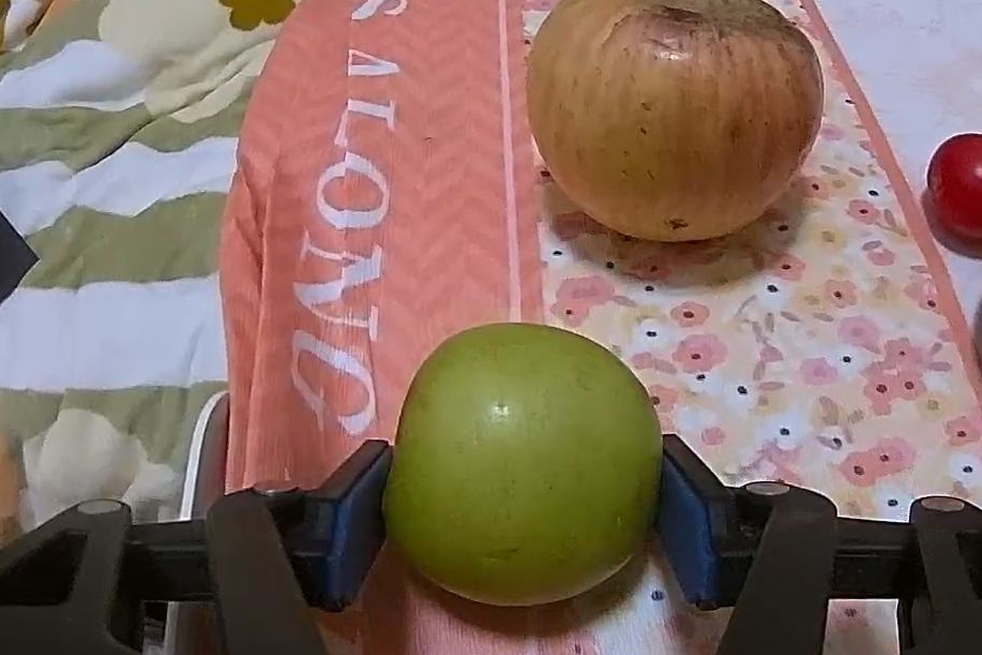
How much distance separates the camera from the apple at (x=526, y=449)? 119 mm from the camera.
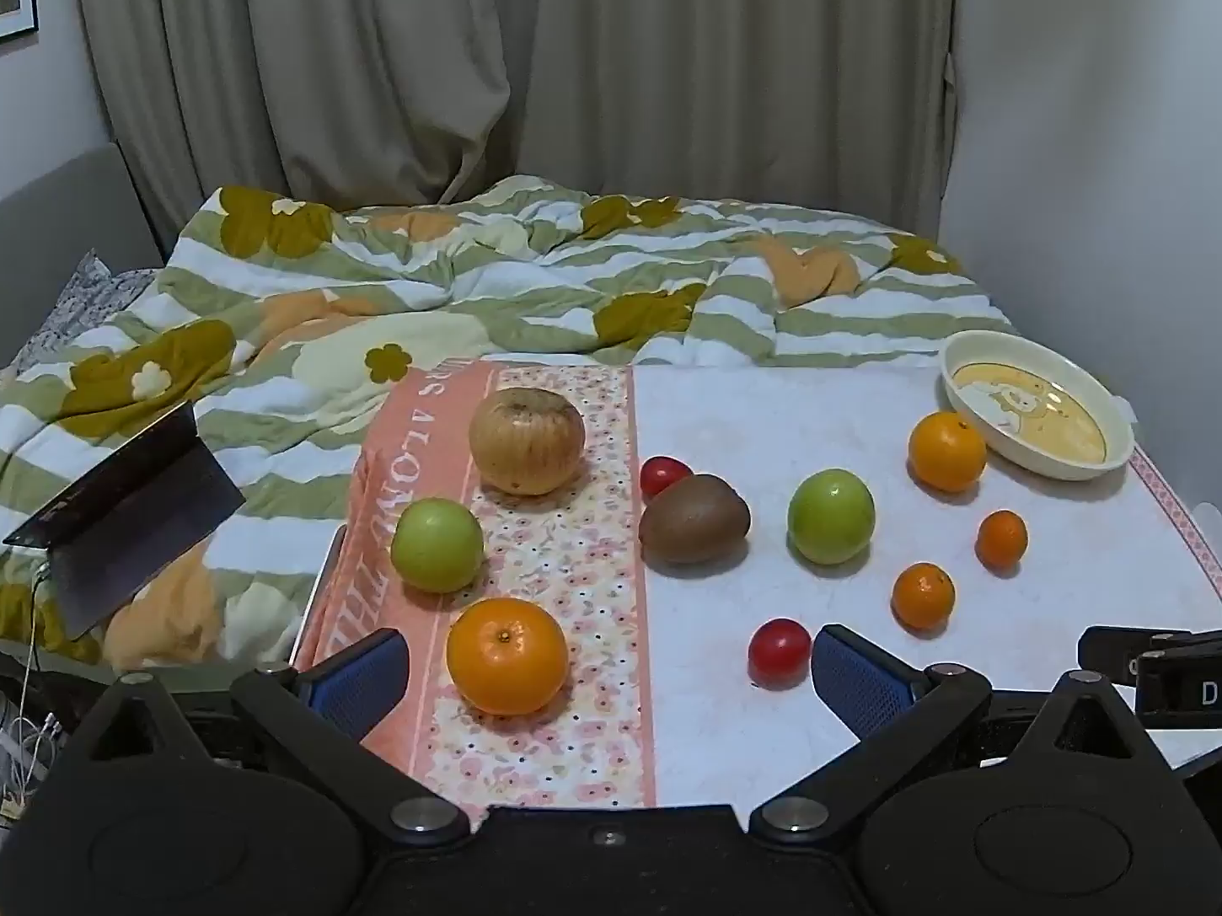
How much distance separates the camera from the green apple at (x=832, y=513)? 337 mm from the camera.
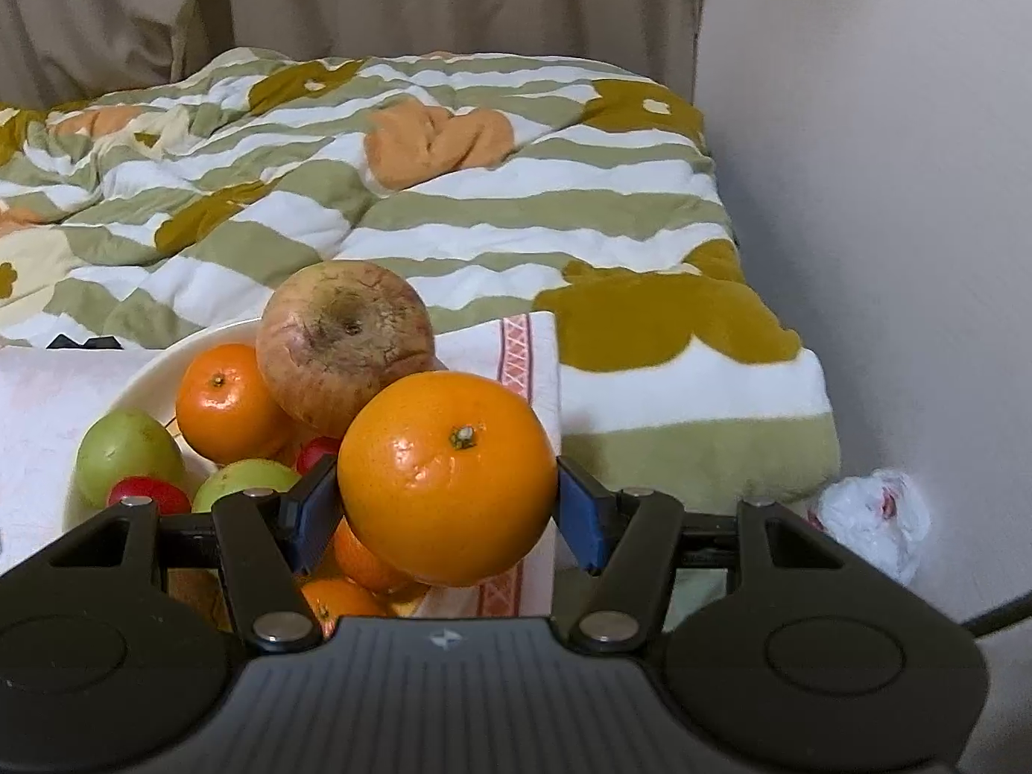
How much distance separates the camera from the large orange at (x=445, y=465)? 114 mm from the camera.
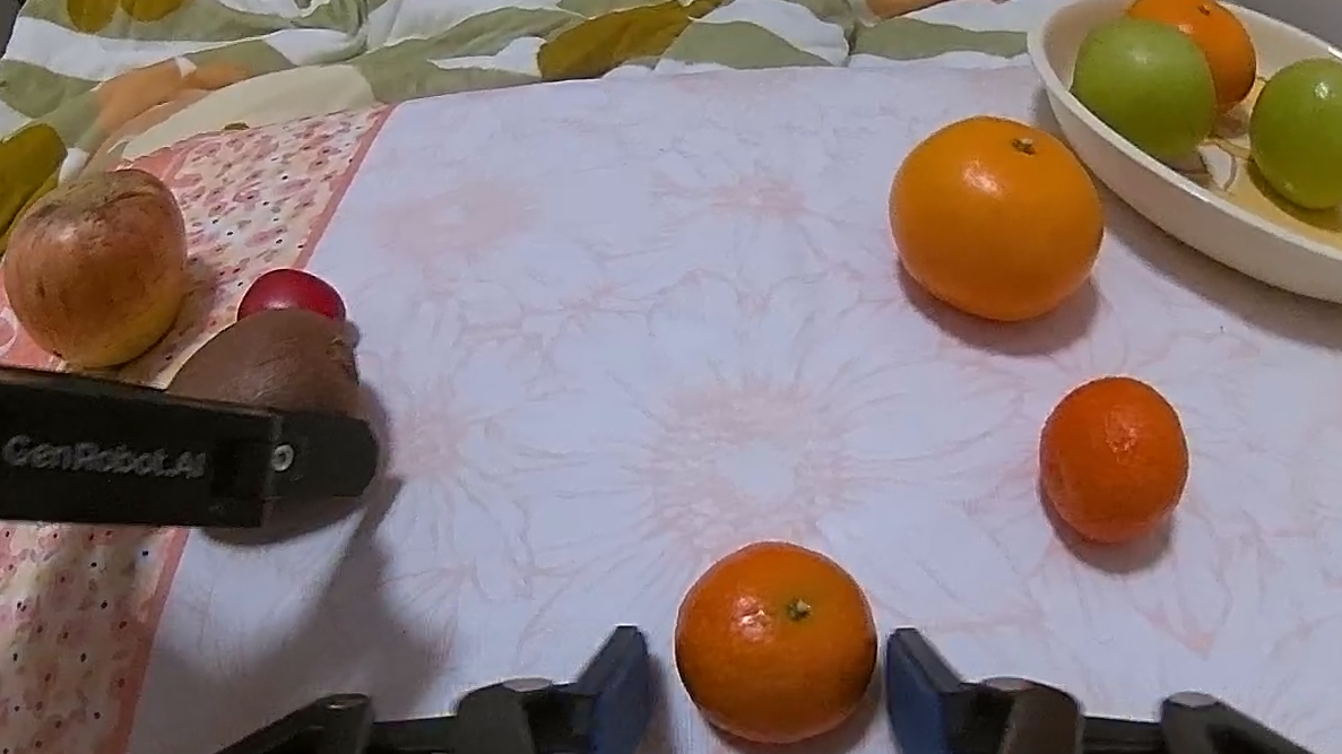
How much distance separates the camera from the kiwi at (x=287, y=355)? 177 mm from the camera.
